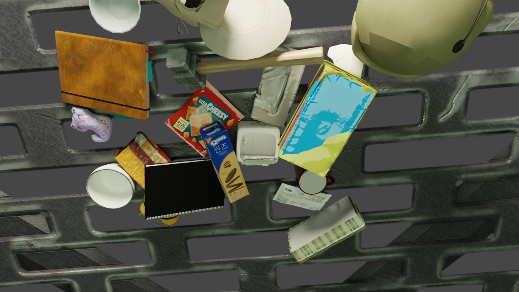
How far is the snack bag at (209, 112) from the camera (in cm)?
89.7
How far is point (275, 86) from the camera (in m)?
0.824
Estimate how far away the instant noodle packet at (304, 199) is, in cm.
98.0
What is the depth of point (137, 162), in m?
0.901
